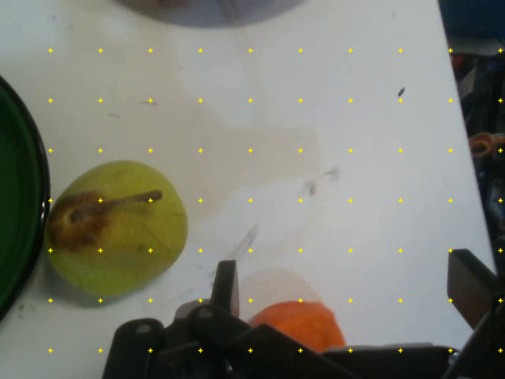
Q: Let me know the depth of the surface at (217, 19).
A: Approximately 36.1 centimeters
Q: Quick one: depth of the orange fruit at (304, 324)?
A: Approximately 26.6 centimeters
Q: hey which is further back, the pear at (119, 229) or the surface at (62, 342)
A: The surface at (62, 342)
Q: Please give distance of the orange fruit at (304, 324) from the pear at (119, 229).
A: Approximately 11.3 centimeters
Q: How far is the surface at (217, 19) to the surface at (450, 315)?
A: Approximately 26.9 centimeters
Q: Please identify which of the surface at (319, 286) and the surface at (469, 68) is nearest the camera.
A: The surface at (319, 286)
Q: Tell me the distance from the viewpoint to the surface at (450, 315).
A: Approximately 32.6 centimeters
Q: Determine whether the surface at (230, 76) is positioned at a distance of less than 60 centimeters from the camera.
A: Yes
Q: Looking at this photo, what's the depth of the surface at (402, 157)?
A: Approximately 35.1 centimeters
